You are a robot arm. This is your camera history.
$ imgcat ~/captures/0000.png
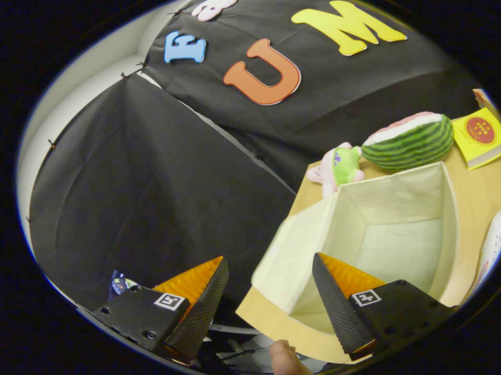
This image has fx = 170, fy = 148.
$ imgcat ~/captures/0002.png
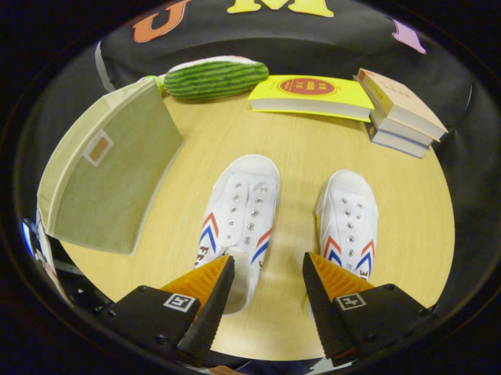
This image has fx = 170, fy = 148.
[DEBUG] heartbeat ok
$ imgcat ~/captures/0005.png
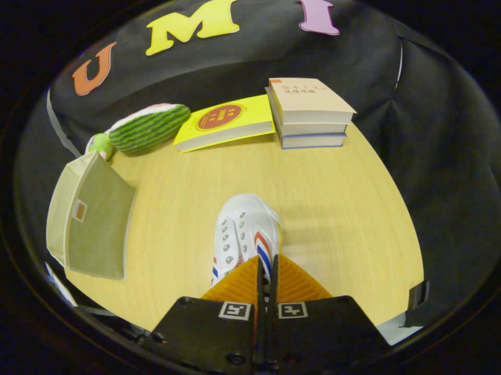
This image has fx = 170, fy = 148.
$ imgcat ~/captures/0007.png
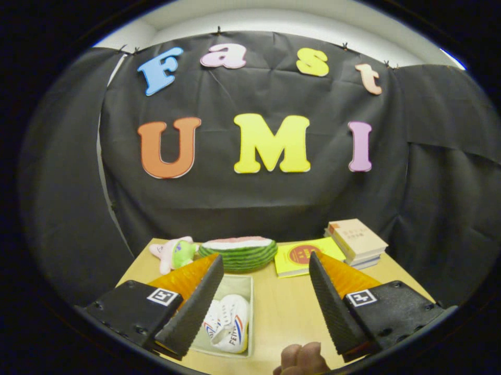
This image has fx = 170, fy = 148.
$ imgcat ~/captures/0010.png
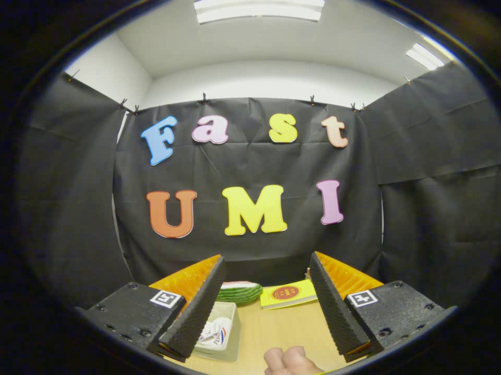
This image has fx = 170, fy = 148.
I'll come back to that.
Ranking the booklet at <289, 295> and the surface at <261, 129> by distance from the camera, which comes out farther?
the surface at <261, 129>
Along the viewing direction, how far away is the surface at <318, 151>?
1.043m
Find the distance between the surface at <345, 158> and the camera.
1.039m
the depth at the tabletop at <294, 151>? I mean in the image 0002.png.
0.283m
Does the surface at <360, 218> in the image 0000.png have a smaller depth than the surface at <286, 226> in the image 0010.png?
yes
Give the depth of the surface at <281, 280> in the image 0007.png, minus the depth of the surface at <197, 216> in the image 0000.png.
-0.236m
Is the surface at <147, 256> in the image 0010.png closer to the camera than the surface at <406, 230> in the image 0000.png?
no
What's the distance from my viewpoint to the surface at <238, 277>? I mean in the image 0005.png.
0.105m
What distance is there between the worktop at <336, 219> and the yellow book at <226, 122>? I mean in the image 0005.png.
0.366m
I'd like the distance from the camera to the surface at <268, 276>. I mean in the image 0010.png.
0.857m
